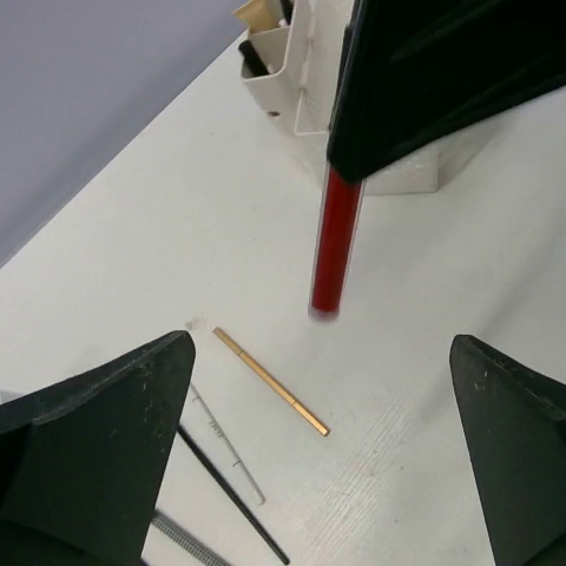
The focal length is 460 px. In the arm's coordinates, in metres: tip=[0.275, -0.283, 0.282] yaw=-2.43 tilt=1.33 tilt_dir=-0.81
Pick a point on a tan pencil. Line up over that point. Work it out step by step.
Tan pencil: pixel (218, 333)
Going straight down, the gripper lands at: (395, 442)
Offset right in the picture ≈ -0.167 m
Offset up in the picture ≈ 0.104 m
Picture right, in the arm's axes = (cos(yaw), sin(yaw)) = (cos(-2.43), sin(-2.43)) = (-0.757, -0.653)
Picture up, in the arm's axes = (-sin(yaw), cos(yaw)) = (0.653, -0.757)
Move = offset right × picture right + offset up × picture up = -0.167 × (-0.757, -0.653) + 0.104 × (0.653, -0.757) = (0.194, 0.030) m
Goal = tip + move = (0.275, -0.283) + (0.194, 0.030) = (0.469, -0.253) m
Distance to move = √(0.194² + 0.030²) = 0.196 m
Lined up before the move (within 0.02 m)? 0.196 ≥ 0.02, so no
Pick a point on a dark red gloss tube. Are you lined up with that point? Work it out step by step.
Dark red gloss tube: pixel (341, 199)
Going straight down, the gripper lands at: (395, 442)
Offset right in the picture ≈ 0.011 m (measured in the arm's xy plane; from this camera angle, the point appears left of the landing spot)
Offset up in the picture ≈ 0.037 m
Picture right, in the arm's axes = (cos(yaw), sin(yaw)) = (cos(-2.43), sin(-2.43)) = (-0.757, -0.653)
Picture up, in the arm's axes = (-sin(yaw), cos(yaw)) = (0.653, -0.757)
Move = offset right × picture right + offset up × picture up = 0.011 × (-0.757, -0.653) + 0.037 × (0.653, -0.757) = (0.016, -0.035) m
Goal = tip + move = (0.275, -0.283) + (0.016, -0.035) = (0.291, -0.318) m
Distance to move = √(0.016² + (-0.035)²) = 0.038 m
Lined up (within 0.02 m)? 0.038 ≥ 0.02, so no
